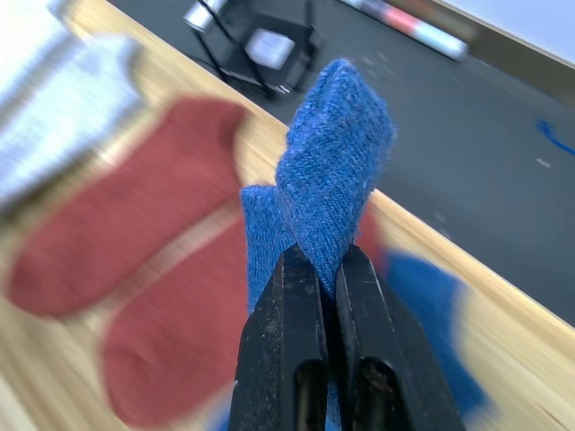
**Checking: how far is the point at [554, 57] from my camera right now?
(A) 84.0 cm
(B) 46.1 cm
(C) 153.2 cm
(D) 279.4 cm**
A

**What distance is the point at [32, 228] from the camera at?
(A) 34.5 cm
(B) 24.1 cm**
B

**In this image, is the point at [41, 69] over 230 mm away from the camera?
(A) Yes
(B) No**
A

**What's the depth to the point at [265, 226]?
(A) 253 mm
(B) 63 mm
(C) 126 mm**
C

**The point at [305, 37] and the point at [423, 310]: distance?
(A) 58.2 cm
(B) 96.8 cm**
B

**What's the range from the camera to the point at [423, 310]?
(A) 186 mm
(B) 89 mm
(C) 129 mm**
A

